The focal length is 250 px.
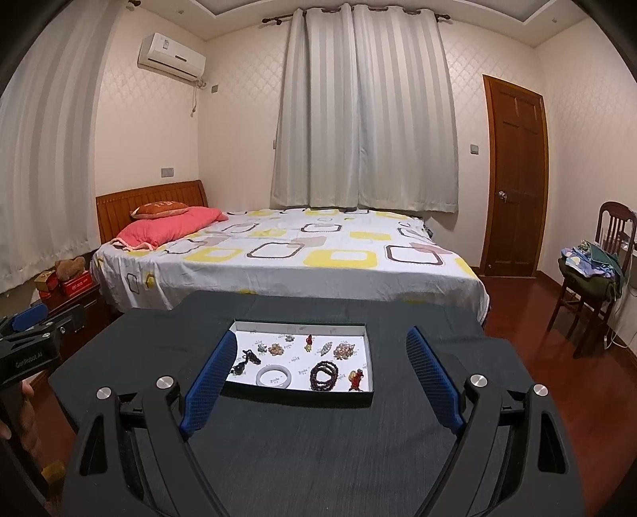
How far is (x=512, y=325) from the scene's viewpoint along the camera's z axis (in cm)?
129.3

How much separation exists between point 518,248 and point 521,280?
33.9cm

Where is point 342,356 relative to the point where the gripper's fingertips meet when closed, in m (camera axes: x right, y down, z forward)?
(0.042, 0.154, 0.369)

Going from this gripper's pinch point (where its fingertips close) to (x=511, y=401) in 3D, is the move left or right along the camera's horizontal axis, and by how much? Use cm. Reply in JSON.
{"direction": "right", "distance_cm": 6.8}

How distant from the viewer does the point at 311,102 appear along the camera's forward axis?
5.793 feet

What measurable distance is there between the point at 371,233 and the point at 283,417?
1095mm

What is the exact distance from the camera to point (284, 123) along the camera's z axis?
1.891 metres

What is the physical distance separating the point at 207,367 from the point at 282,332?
1.670 feet

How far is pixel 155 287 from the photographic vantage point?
0.941m

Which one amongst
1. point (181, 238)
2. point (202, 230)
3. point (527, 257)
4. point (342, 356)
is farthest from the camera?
point (527, 257)

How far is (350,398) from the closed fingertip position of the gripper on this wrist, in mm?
304

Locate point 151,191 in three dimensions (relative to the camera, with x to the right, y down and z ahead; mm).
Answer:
(-1429, -639, 1615)

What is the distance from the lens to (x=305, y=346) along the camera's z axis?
530mm

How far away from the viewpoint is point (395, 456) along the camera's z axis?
26.7 centimetres

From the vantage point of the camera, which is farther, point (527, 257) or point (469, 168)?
point (527, 257)

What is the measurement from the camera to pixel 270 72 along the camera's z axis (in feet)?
5.887

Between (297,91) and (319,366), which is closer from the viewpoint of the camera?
(319,366)

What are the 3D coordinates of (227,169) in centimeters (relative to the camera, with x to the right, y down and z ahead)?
(-95.3, -99.1, 220.5)

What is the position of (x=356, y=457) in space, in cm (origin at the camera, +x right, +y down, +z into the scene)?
(5.0, 27.8, 27.3)

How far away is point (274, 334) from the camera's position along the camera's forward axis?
57.5cm

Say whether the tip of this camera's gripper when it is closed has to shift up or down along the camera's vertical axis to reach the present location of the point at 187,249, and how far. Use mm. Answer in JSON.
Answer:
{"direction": "up", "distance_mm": 129}

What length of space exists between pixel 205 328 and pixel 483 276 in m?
2.418

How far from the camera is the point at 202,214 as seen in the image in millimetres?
1684

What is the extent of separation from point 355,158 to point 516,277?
6.824 feet

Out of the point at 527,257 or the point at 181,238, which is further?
the point at 527,257

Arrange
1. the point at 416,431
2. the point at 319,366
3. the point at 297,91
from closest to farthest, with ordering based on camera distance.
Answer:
the point at 416,431 → the point at 319,366 → the point at 297,91
